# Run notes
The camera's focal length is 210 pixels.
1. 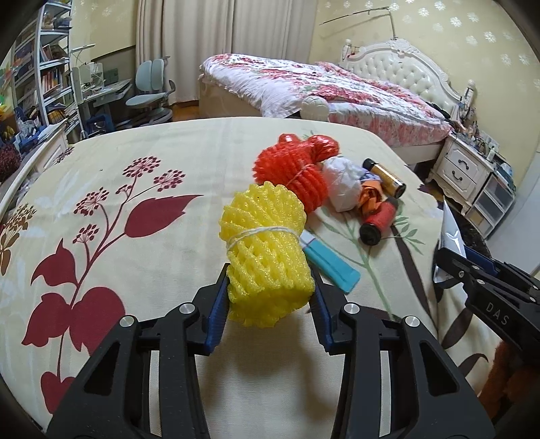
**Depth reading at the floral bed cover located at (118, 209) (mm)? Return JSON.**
{"value_mm": 180}

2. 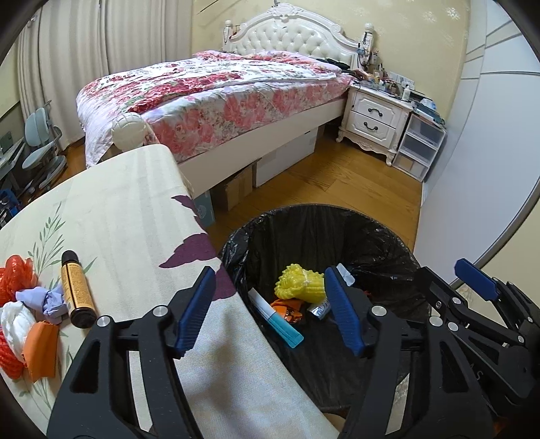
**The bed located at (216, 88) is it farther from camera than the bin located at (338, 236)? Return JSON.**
{"value": true}

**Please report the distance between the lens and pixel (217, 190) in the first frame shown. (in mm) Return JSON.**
{"value_mm": 212}

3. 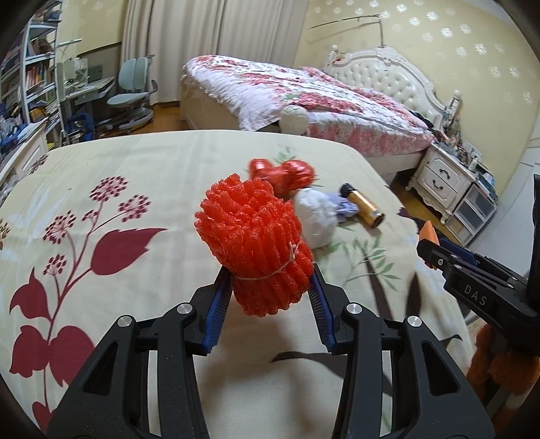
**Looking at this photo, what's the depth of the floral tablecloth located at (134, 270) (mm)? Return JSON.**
{"value_mm": 145}

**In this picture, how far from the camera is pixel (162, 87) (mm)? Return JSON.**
{"value_mm": 2014}

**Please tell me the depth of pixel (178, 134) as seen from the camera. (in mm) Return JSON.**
{"value_mm": 330}

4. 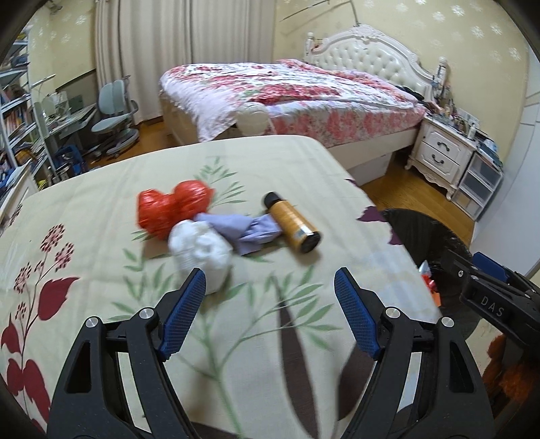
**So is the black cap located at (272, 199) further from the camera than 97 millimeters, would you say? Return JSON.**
{"value": true}

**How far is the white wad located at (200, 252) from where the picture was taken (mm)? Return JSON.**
{"value_mm": 130}

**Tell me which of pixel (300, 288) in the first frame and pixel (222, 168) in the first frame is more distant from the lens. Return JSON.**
{"value": "pixel (222, 168) in the first frame"}

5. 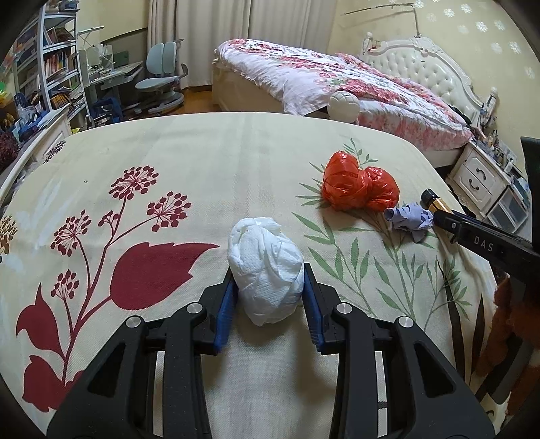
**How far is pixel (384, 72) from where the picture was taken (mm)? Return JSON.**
{"value_mm": 1839}

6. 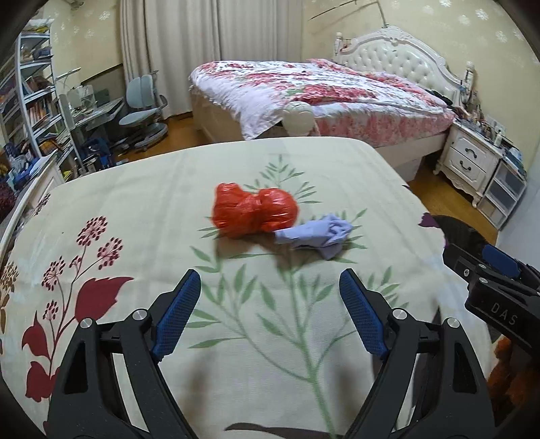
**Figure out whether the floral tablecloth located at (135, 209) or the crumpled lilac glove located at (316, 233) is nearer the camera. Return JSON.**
{"value": "crumpled lilac glove"}

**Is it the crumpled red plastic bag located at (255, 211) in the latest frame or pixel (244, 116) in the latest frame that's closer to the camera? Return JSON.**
{"value": "crumpled red plastic bag located at (255, 211) in the latest frame"}

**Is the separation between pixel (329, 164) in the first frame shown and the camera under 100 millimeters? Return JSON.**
{"value": false}

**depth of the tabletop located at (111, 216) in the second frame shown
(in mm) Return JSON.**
{"value_mm": 168}

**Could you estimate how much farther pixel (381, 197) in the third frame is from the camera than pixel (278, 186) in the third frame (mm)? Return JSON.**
{"value_mm": 85}

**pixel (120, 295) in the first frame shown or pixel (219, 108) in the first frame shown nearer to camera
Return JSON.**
{"value": "pixel (120, 295) in the first frame shown"}

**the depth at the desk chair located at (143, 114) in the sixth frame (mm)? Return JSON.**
{"value_mm": 1666}

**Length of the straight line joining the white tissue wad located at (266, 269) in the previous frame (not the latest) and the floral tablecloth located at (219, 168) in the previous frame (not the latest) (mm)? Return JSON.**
{"value_mm": 140}

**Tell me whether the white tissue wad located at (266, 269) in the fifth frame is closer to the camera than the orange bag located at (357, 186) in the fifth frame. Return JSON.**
{"value": true}

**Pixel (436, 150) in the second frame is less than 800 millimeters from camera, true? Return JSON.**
{"value": false}

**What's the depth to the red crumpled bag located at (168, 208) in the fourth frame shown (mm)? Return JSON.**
{"value_mm": 166}

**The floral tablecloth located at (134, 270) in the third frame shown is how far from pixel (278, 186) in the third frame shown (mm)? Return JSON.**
{"value_mm": 160}

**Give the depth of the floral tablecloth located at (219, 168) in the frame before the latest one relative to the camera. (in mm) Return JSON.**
{"value_mm": 199}

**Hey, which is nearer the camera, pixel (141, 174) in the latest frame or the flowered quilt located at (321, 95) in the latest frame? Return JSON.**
{"value": "pixel (141, 174) in the latest frame"}

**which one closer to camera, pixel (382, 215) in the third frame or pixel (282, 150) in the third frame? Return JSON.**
{"value": "pixel (382, 215) in the third frame"}

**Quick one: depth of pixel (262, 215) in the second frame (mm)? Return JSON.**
{"value_mm": 274}

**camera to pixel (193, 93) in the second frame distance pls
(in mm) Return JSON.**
{"value_mm": 543}

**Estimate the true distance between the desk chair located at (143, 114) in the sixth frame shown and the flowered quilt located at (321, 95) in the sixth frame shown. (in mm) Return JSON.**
{"value_mm": 1958}

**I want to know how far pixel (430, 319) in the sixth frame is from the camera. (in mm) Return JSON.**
{"value_mm": 125}

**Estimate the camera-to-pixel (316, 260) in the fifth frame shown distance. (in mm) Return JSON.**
{"value_mm": 142}

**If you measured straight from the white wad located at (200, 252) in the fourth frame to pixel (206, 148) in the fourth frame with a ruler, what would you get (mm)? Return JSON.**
{"value_mm": 239}

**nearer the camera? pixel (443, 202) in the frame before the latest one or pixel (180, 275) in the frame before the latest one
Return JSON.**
{"value": "pixel (180, 275) in the frame before the latest one"}

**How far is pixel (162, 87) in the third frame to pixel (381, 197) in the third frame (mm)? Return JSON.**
{"value_mm": 2837}

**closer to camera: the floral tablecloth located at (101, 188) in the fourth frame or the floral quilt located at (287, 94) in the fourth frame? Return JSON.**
{"value": "floral tablecloth"}

